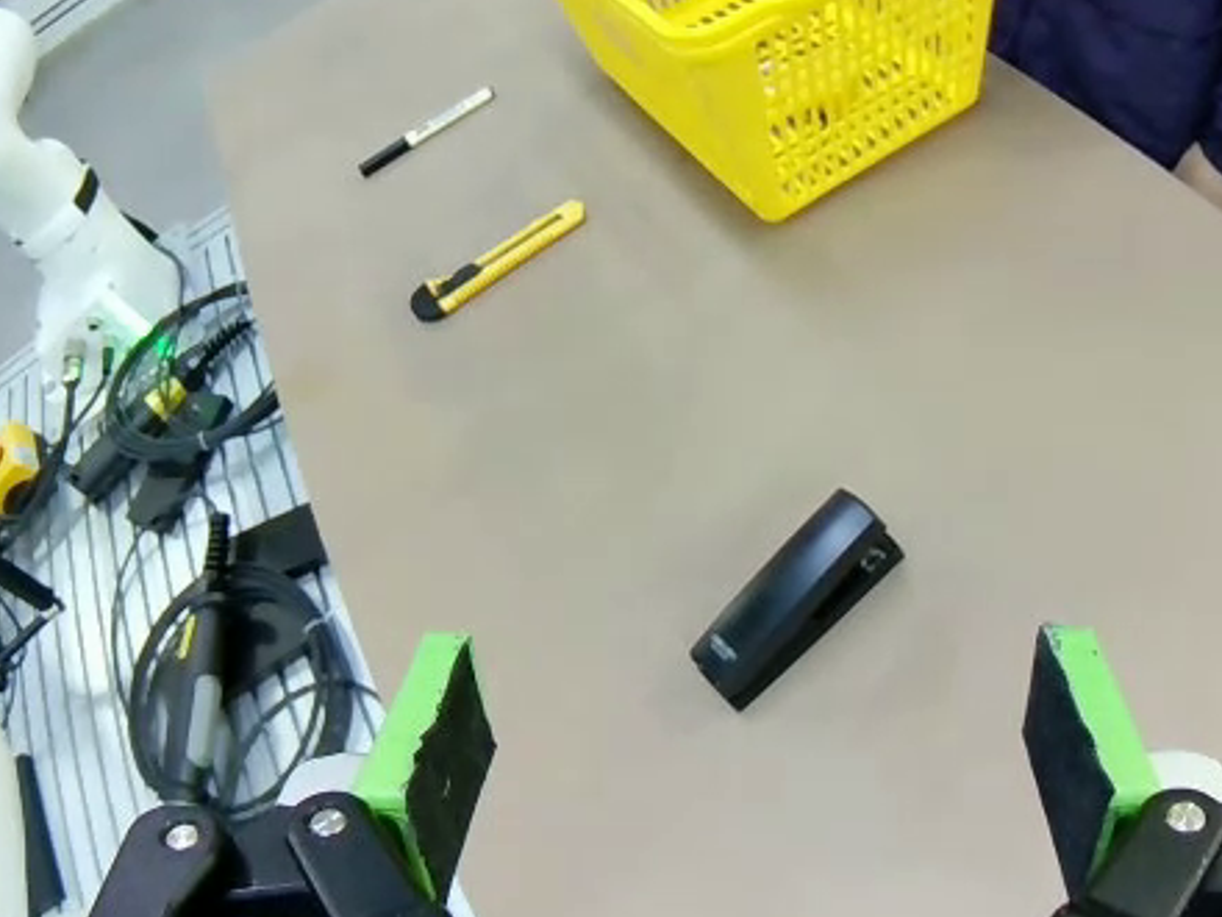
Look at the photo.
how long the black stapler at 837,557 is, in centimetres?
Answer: About 11.3 cm.
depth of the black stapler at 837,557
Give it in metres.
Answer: About 0.472 m.
